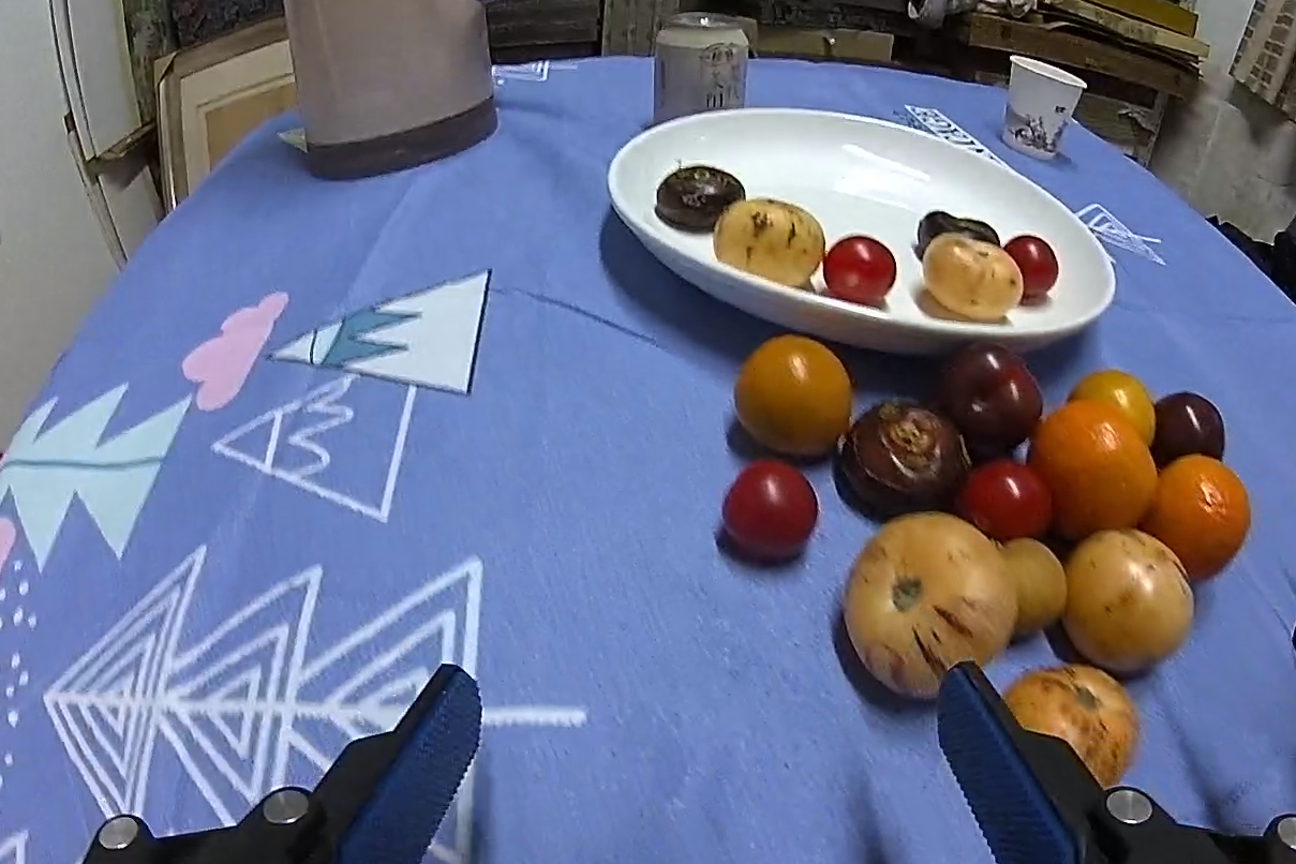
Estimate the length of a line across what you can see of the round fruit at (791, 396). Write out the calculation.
Physical size ≈ 3.7 cm
Endpoints: (734, 396), (851, 396)
Size in the image = 851 - 734 = 117 px
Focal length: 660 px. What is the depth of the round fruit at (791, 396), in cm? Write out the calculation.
Distance from the camera = focal length × physical size / size in the image = 660 × 3.7 / 117 = 20.9 cm
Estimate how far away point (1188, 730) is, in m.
0.156
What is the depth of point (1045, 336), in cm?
22.3
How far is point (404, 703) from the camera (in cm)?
15.5
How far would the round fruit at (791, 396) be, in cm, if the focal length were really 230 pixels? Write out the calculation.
Distance from the camera = focal length × physical size / size in the image = 230 × 3.7 / 117 = 7.3 cm
